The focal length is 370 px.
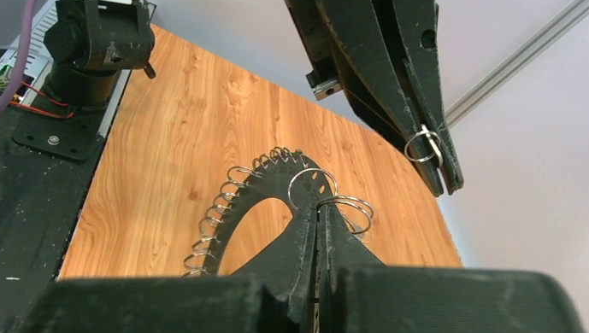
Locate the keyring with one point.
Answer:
(209, 219)

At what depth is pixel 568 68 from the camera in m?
0.731

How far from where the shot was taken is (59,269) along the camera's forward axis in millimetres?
353

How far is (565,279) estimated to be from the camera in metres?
0.615

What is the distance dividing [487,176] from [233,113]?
0.582m

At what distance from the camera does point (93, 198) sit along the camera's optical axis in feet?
1.347

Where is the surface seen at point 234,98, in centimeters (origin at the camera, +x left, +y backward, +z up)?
(10.6, -66.7, 12.2)

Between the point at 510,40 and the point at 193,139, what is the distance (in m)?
0.727

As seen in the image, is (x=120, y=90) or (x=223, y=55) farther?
(x=223, y=55)

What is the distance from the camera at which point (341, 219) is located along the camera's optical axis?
4.83 inches

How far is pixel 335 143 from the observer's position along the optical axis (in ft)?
2.532

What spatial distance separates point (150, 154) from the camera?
0.490 meters

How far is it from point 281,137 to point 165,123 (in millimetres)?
212

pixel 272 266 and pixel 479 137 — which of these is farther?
pixel 479 137

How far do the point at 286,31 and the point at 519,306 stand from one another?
0.774 metres

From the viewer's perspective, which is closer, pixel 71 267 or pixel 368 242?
pixel 71 267

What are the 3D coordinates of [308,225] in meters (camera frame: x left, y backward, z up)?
(-0.005, -0.117, -0.019)

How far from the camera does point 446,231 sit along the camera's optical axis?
0.811 metres
